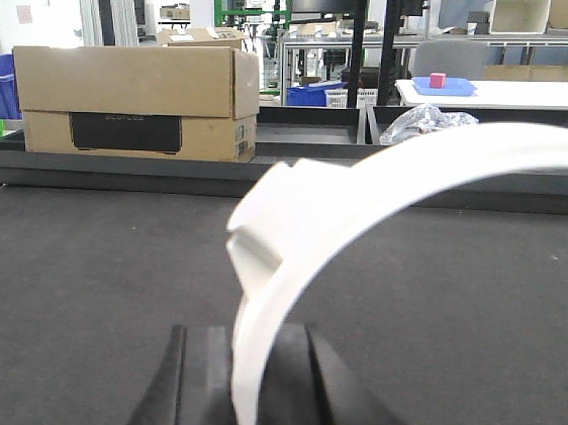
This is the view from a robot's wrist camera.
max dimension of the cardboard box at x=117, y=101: 50.1 centimeters
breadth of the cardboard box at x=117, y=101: 21.6 centimeters
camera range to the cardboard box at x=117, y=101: 101.1 centimeters
